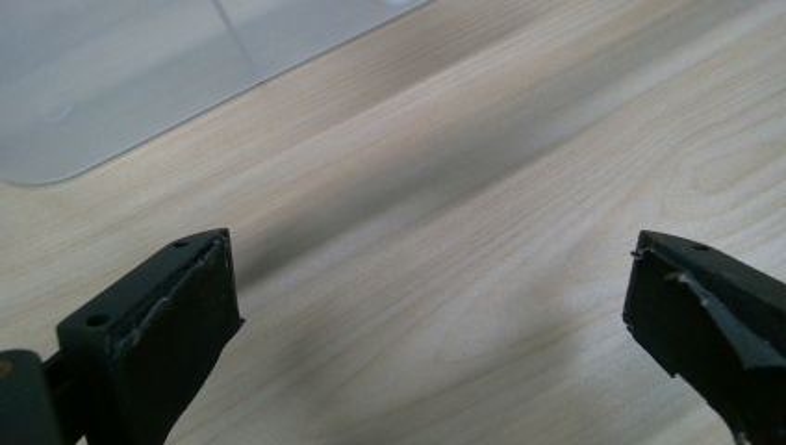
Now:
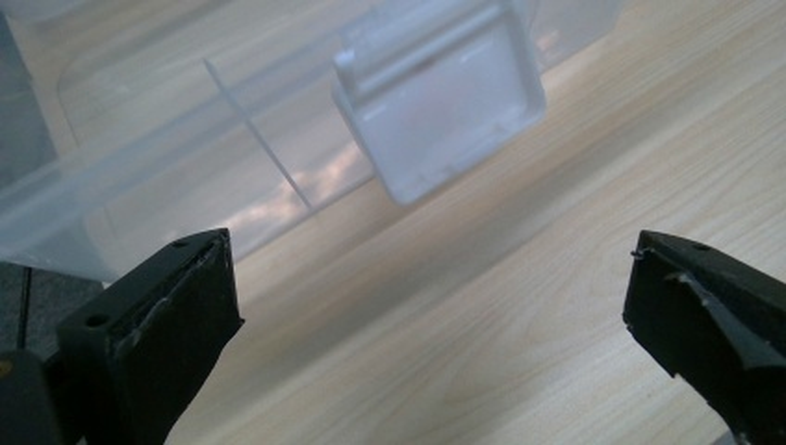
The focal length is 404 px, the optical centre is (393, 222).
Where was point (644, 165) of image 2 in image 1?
[743, 46]
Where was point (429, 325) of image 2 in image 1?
[419, 247]
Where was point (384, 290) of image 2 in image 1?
[357, 194]
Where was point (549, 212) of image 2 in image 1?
[604, 100]
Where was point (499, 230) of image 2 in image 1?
[530, 121]
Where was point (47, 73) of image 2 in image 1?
out of view
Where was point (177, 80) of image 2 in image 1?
out of view
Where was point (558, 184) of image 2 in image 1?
[618, 64]
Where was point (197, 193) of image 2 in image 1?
[94, 47]
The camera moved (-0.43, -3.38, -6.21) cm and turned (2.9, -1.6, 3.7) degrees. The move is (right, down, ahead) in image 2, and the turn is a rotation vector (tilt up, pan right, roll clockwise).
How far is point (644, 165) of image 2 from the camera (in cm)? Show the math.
In image 1: (743, 46)
Lens distortion: small
With the camera's turn undone = (743, 46) rotated by (-2.9, 1.6, -3.7) degrees = (744, 43)
Parallax in y = 43 - 165 = -122 px
Pixels from centre = 43 - 222 = -179 px
Depth = (focal length · move down - pixels from centre · move ahead) / parallax = (404 · (-3.38) - (-179) · (-6.21)) / (-122) = (-1365.52 - 1111.59) / (-122) = -2477.11 / (-122) = 20.3 cm
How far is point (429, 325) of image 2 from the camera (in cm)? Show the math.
In image 1: (419, 247)
Lens distortion: small
With the camera's turn undone = (419, 247) rotated by (-2.9, 1.6, -3.7) degrees = (433, 266)
Parallax in y = 266 - 325 = -59 px
Pixels from centre = 266 - 222 = 44 px
Depth = (focal length · move down - pixels from centre · move ahead) / parallax = (404 · (-3.38) - 44 · (-6.21)) / (-59) = (-1365.52 - (-273.24)) / (-59) = -1092.28 / (-59) = 18.5 cm
